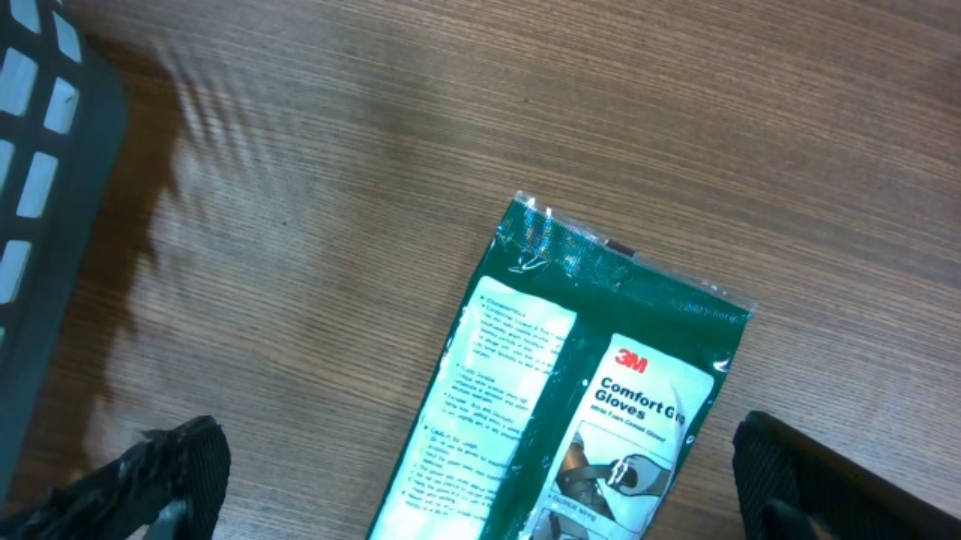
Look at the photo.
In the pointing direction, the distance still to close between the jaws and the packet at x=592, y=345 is 13.0 cm.
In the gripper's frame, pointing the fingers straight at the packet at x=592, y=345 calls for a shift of 5.5 cm to the right and 6.7 cm down.
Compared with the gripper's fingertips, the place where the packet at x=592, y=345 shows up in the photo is higher.
